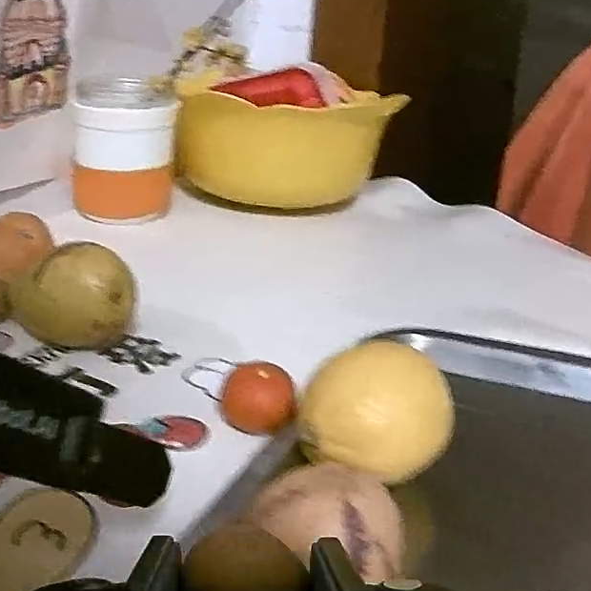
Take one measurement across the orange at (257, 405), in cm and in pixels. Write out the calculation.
Actual size ≈ 3.1 cm
Opposite edges: (257, 361), (257, 435)
Size in pixels = 435 - 361 = 74 px
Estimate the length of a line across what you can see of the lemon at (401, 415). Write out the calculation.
Actual size ≈ 5.6 cm
Opposite edges: (307, 386), (452, 432)
Size in pixels = sqrt((452 - 307)^2 + (432 - 386)^2) = 152 px
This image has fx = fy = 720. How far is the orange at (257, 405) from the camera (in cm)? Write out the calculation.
Distance from the camera = focal length * actual size / size in pixels = 720 * 3.1 / 74 = 30.2 cm
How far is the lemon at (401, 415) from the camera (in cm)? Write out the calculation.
Distance from the camera = focal length * actual size / size in pixels = 720 * 5.6 / 152 = 26.5 cm
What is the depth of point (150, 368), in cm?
34.6
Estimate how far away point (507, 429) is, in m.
0.309
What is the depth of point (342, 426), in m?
0.247
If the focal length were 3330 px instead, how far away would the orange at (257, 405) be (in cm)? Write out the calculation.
Distance from the camera = focal length * actual size / size in pixels = 3330 * 3.1 / 74 = 139.5 cm
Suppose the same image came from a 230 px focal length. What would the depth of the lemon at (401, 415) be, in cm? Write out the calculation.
Distance from the camera = focal length * actual size / size in pixels = 230 * 5.6 / 152 = 8.5 cm
